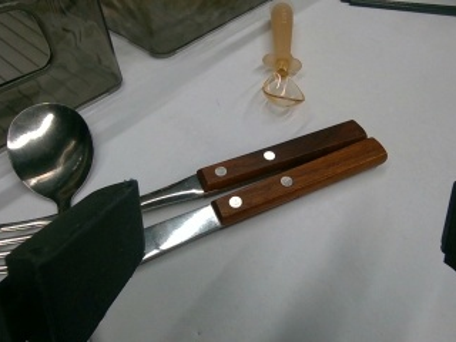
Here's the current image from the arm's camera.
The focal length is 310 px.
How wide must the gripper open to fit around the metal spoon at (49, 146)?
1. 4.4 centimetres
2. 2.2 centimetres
1. 4.4 centimetres
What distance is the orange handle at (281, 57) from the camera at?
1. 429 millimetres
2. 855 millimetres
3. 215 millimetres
3. 215 millimetres
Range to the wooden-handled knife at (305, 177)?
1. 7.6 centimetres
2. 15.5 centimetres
2. 15.5 centimetres
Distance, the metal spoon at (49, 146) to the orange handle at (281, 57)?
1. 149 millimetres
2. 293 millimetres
1. 149 millimetres
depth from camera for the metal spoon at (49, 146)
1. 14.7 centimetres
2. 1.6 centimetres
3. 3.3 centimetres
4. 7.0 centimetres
1. 14.7 centimetres
